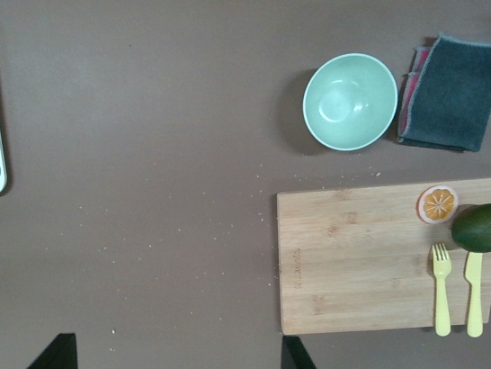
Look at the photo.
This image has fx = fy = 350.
### Can you estimate how wide the orange slice at pixel (x=438, y=202) actually is?
58 millimetres

### Distance between the green bowl at pixel (x=350, y=99) and the orange slice at pixel (x=438, y=202) please
202 millimetres

